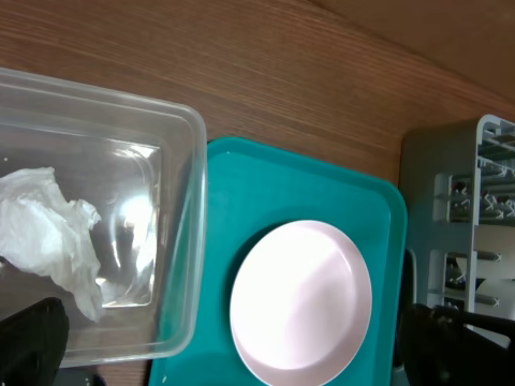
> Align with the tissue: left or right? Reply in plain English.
Left for the tissue.
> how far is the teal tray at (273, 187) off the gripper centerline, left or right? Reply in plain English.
About 0.043m to the right.
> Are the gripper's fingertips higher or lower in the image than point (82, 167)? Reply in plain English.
In the image, the gripper's fingertips appear lower than point (82, 167).
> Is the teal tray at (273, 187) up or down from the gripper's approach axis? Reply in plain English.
You'd move down.
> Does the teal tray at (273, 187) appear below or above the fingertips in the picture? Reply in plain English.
The teal tray at (273, 187) appears above the fingertips in the picture.
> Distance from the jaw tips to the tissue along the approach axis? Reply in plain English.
About 0.153m, forward only.
